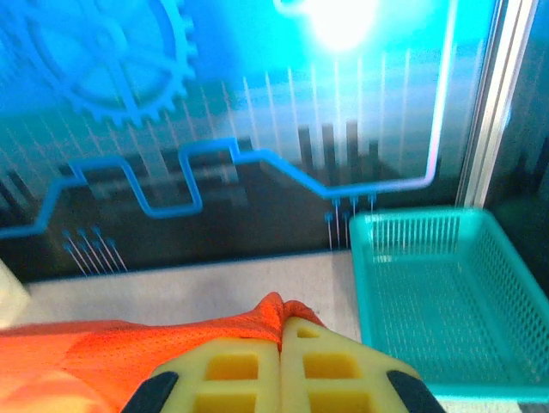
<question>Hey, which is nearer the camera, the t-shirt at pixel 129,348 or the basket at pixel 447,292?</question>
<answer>the t-shirt</answer>
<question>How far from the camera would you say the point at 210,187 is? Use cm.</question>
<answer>about 68.0 centimeters</answer>
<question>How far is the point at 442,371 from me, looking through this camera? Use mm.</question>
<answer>about 511 millimeters</answer>
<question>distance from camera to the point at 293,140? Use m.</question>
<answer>about 0.617 meters</answer>
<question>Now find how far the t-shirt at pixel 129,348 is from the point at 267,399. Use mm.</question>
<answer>about 43 millimeters</answer>
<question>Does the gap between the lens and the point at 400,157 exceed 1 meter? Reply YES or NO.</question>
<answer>NO</answer>
